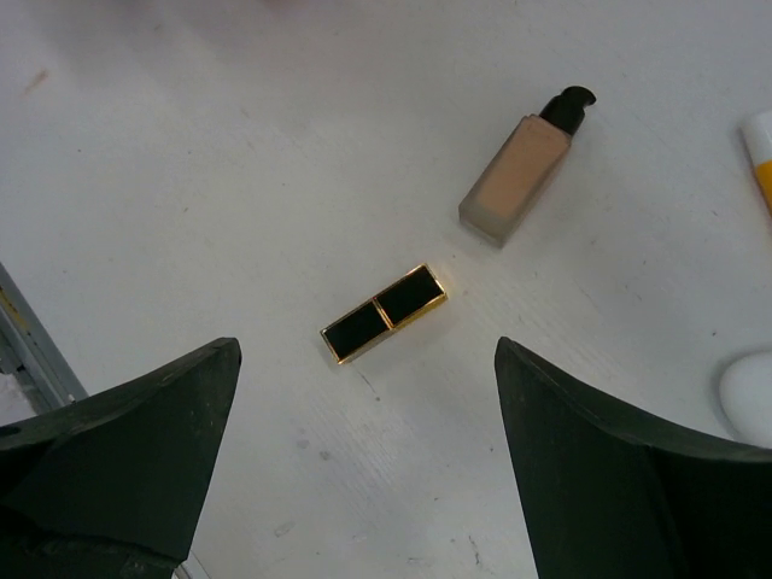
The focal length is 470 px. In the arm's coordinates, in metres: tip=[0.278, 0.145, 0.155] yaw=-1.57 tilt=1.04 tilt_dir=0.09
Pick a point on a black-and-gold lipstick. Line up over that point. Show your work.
Black-and-gold lipstick: pixel (384, 314)
Where the gripper would land: (412, 357)
Gap right in the picture ≈ -0.014 m
Gap up in the picture ≈ 0.024 m
Picture right, in the arm's axes = (cos(yaw), sin(yaw)) = (cos(-1.57), sin(-1.57)) = (0.001, -1.000)
Picture up, in the arm's axes = (-sin(yaw), cos(yaw)) = (1.000, 0.001)
Move = gap right × picture right + gap up × picture up = -0.014 × (0.001, -1.000) + 0.024 × (1.000, 0.001) = (0.024, 0.014) m
Goal = tip + move = (0.278, 0.145) + (0.024, 0.014) = (0.302, 0.159) m
Distance to move = √(0.024² + 0.014²) = 0.028 m
Lined up to begin with (within 0.02 m)? 0.028 ≥ 0.02, so no
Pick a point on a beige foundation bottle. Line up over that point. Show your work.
Beige foundation bottle: pixel (519, 175)
Where the gripper would land: (412, 357)
Gap right in the picture ≈ 0.063 m
Gap up in the picture ≈ 0.099 m
Picture right, in the arm's axes = (cos(yaw), sin(yaw)) = (cos(-1.57), sin(-1.57)) = (0.001, -1.000)
Picture up, in the arm's axes = (-sin(yaw), cos(yaw)) = (1.000, 0.001)
Move = gap right × picture right + gap up × picture up = 0.063 × (0.001, -1.000) + 0.099 × (1.000, 0.001) = (0.099, -0.063) m
Goal = tip + move = (0.278, 0.145) + (0.099, -0.063) = (0.377, 0.082) m
Distance to move = √(0.099² + (-0.063)²) = 0.117 m
Lined up to begin with (within 0.02 m)? 0.117 ≥ 0.02, so no
